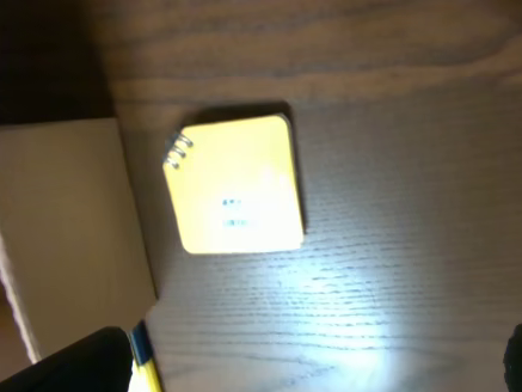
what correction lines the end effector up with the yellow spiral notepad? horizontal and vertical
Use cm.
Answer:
left by 5.1 cm, up by 0.4 cm
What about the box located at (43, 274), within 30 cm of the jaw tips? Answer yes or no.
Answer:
yes
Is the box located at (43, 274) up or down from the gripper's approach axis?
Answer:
down
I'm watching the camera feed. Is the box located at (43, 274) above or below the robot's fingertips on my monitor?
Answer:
above
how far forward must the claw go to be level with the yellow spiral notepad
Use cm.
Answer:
14.6 cm
